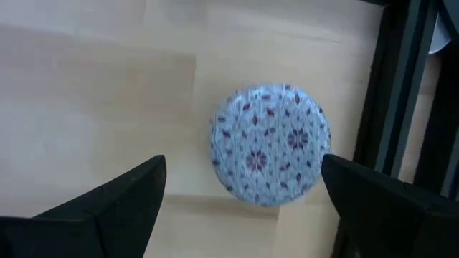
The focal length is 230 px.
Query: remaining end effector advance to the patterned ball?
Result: 1.2 centimetres
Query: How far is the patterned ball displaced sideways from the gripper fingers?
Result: right 1.0 centimetres
